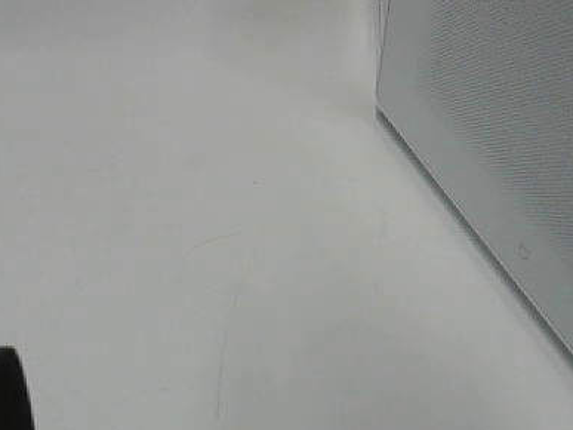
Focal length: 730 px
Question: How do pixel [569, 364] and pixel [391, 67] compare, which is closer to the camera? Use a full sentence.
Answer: Measured from the camera, the closer of pixel [569, 364] and pixel [391, 67] is pixel [569, 364].

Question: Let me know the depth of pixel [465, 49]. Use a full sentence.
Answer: The camera depth at pixel [465, 49] is 411 mm.

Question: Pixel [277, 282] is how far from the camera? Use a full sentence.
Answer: The camera is separated from pixel [277, 282] by 437 mm.

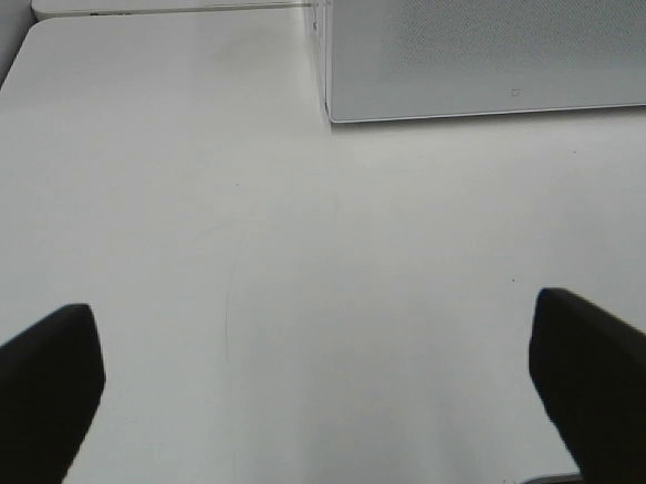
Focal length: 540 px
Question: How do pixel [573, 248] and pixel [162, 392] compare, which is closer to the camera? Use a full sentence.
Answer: Measured from the camera, the closer of pixel [573, 248] and pixel [162, 392] is pixel [162, 392].

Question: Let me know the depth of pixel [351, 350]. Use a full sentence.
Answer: The camera depth at pixel [351, 350] is 390 mm.

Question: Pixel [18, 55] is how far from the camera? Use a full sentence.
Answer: The camera is separated from pixel [18, 55] by 619 mm.

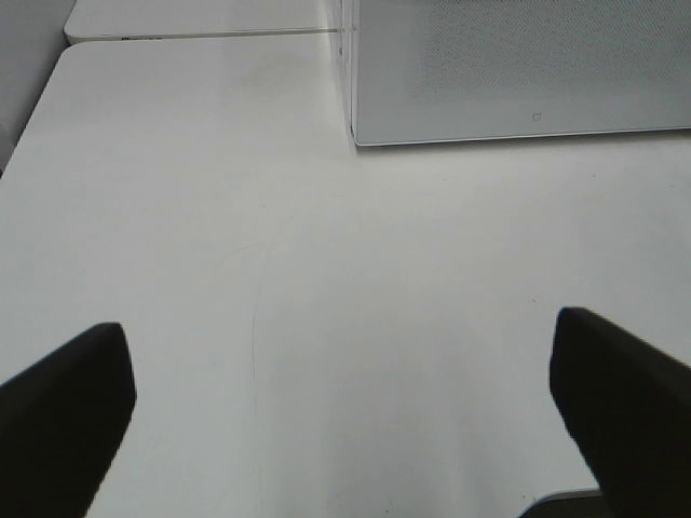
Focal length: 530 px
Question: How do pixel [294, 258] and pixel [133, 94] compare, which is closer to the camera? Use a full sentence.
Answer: Measured from the camera, the closer of pixel [294, 258] and pixel [133, 94] is pixel [294, 258].

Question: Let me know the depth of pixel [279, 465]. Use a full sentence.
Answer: The camera depth at pixel [279, 465] is 338 mm.

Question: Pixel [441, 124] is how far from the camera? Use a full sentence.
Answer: The camera is separated from pixel [441, 124] by 506 mm.

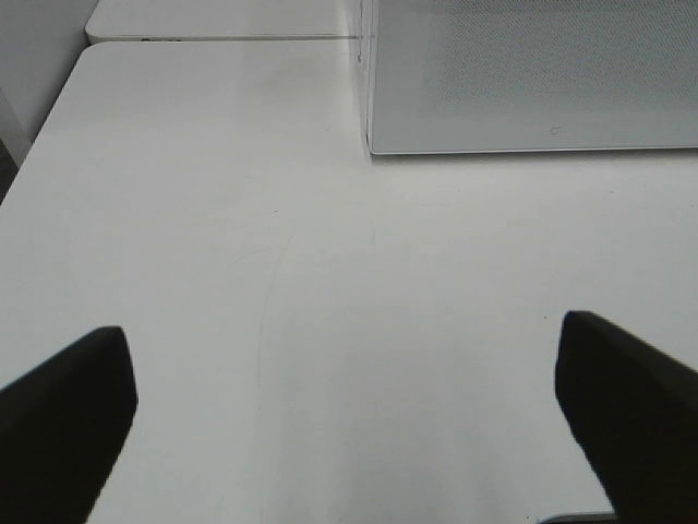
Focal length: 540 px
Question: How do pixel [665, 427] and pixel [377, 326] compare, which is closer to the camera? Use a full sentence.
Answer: Measured from the camera, the closer of pixel [665, 427] and pixel [377, 326] is pixel [665, 427].

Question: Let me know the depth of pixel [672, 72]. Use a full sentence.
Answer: The camera depth at pixel [672, 72] is 475 mm.

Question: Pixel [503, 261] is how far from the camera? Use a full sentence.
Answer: The camera is separated from pixel [503, 261] by 457 mm.

